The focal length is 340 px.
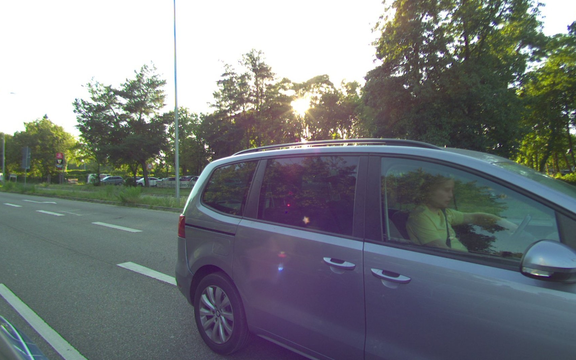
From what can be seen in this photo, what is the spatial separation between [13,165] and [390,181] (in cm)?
9875

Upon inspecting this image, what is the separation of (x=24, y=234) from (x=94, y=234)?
6.60 ft

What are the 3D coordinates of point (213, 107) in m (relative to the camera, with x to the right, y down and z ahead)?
(-12.73, -11.98, 56.97)

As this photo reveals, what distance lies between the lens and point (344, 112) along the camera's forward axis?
47318 millimetres

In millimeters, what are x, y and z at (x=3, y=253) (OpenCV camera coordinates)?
(-5602, 1409, 6642)

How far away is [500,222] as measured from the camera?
264 cm

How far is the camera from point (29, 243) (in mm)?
7640

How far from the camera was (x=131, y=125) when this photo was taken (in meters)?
39.9

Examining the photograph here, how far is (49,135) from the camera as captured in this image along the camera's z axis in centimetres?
6719

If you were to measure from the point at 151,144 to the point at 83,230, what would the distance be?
30626mm

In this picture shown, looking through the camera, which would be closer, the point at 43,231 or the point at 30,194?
the point at 43,231

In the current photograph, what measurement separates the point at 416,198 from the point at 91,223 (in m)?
11.6

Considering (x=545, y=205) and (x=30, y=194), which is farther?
(x=30, y=194)

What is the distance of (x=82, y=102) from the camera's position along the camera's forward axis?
1445 inches

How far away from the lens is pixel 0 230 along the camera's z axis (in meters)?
9.46

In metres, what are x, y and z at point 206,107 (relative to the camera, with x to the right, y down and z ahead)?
(-13.84, -12.04, 57.05)

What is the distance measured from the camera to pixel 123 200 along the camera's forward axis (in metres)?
16.6

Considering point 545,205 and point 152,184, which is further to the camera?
point 152,184

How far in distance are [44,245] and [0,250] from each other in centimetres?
74

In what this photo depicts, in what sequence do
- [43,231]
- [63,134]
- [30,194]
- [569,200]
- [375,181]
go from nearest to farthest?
[569,200] < [375,181] < [43,231] < [30,194] < [63,134]

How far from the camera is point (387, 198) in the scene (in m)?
2.07

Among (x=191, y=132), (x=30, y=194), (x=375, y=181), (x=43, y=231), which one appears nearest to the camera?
(x=375, y=181)

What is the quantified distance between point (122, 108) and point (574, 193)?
47629 mm
